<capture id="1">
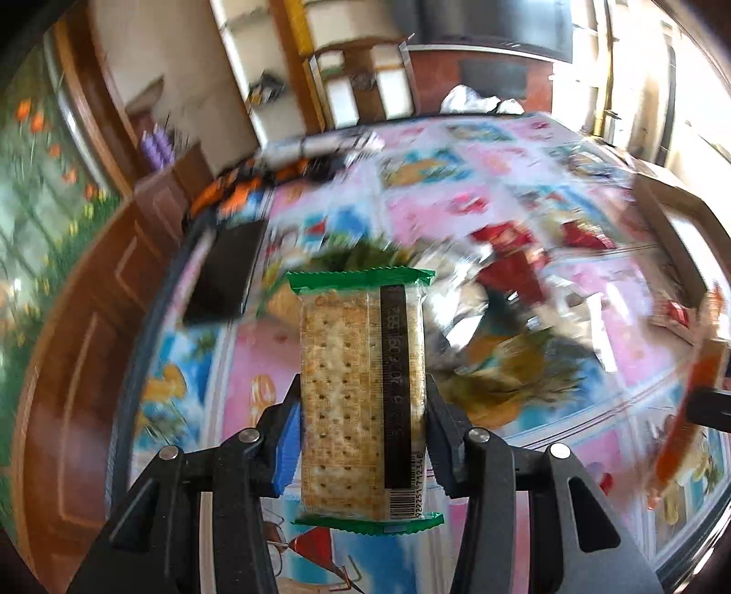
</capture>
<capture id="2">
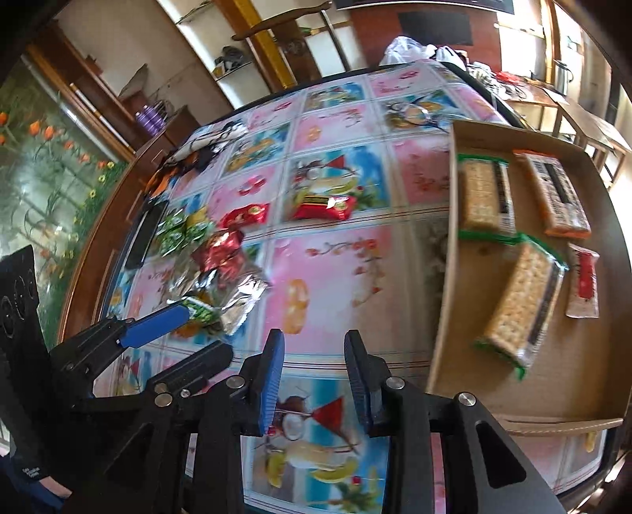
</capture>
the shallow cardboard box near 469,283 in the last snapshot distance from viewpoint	17.3 centimeters
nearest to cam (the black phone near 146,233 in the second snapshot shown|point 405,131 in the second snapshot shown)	point 405,131 in the second snapshot shown
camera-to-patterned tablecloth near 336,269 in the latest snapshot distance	23.2 centimeters
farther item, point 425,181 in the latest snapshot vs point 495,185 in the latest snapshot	point 425,181 in the latest snapshot
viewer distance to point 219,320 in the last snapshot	22.4 centimeters
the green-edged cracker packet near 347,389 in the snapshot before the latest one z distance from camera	9.6 centimeters
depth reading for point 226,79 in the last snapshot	107.0 centimeters
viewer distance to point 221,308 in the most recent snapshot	22.6 centimeters
